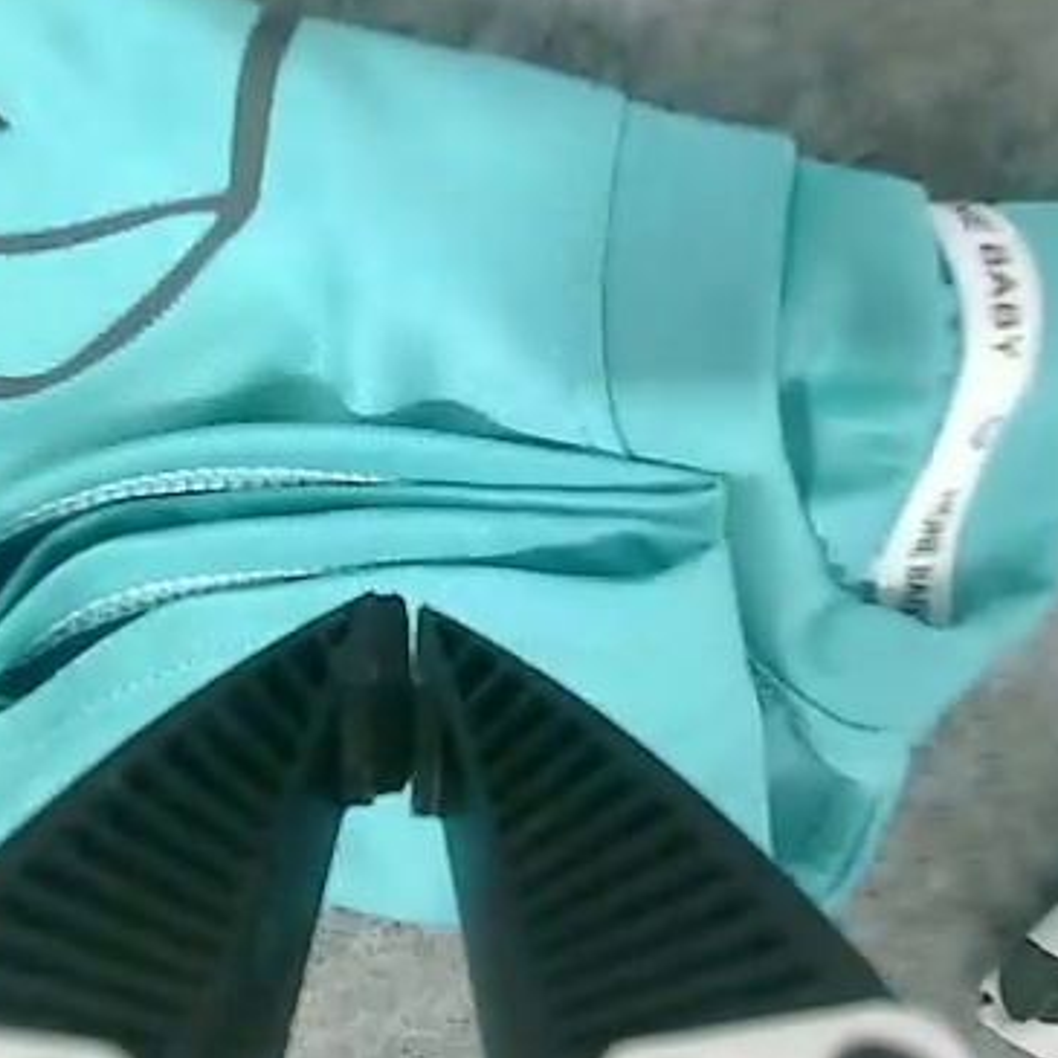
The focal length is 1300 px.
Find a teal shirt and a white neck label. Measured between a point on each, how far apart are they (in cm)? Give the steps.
Teal shirt: pixel (42, 320), depth ≈ 15.3 cm
White neck label: pixel (986, 256), depth ≈ 14.7 cm
Difference across the image ≈ 10.8 cm
Depth difference = 15.3 − 14.7 = 0.6 cm
Straight-line distance = √(difference across the image² + depth difference²) = √(10.8² + 0.6²) = 10.8 cm
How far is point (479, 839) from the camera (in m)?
0.099
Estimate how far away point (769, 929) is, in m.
0.087
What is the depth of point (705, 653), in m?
0.156
